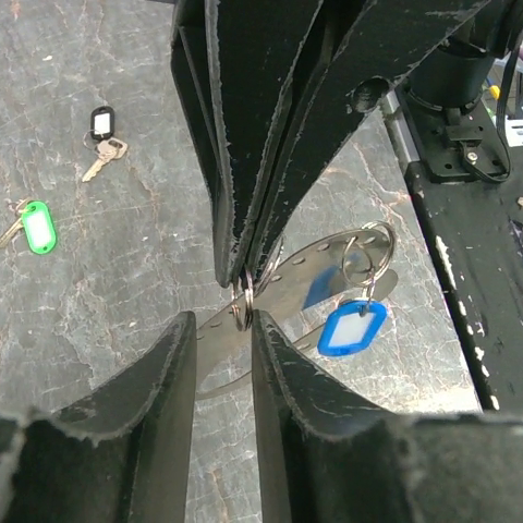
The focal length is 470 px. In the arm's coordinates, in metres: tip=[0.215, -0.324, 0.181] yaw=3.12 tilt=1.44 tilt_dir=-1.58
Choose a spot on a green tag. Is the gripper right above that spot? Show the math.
Green tag: at (36, 218)
Spot straight below the gripper: (248, 437)
Error right in the picture ≈ -0.166 m
Error up in the picture ≈ 0.169 m
Picture right, in the arm's axes = (cos(yaw), sin(yaw)) = (cos(3.12), sin(3.12)) = (-1.000, 0.022)
Picture up, in the arm's axes = (-sin(yaw), cos(yaw)) = (-0.022, -1.000)
Move = error right × picture right + error up × picture up = -0.166 × (-1.000, 0.022) + 0.169 × (-0.022, -1.000) = (0.162, -0.173) m
Target = tip + move = (0.215, -0.324) + (0.162, -0.173) = (0.377, -0.497) m
Length of the move = √(0.162² + (-0.173)²) = 0.237 m
Lined up (within 0.02 m)? 0.237 ≥ 0.02, so no
